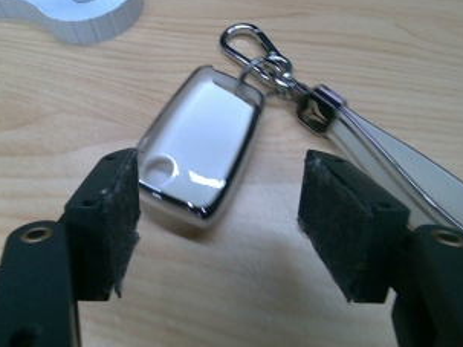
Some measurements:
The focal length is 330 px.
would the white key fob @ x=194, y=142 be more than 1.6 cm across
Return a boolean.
true
